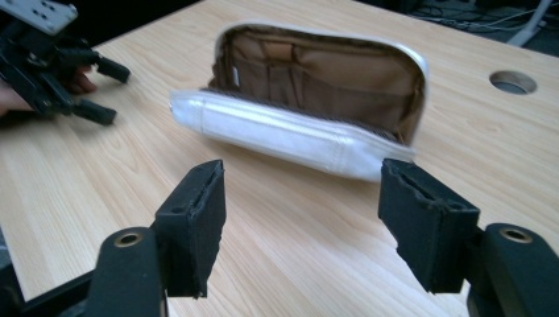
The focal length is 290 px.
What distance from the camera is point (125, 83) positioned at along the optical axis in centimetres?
41.1

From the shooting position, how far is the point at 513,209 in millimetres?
244

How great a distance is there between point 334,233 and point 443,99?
0.22 m

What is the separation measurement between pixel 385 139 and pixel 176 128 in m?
0.24

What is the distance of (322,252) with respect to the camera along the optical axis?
23.3 cm

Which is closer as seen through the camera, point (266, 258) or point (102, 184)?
point (266, 258)

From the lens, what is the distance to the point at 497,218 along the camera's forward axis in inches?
9.43

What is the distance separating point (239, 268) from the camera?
0.756 feet

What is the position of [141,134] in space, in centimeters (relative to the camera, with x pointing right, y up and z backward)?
(-16.4, 3.0, -34.2)

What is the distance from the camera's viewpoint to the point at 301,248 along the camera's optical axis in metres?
0.24

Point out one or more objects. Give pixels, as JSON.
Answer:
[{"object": "pouch", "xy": [310, 105]}]

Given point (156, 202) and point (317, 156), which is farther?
point (156, 202)

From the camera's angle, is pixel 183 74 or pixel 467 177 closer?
pixel 467 177

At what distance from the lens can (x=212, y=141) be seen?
1.062 ft

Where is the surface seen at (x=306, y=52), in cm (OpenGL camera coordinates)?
(2.7, 10.1, -27.0)

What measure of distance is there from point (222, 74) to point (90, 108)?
0.16m

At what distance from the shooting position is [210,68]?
16.53 inches

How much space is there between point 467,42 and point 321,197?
343 millimetres
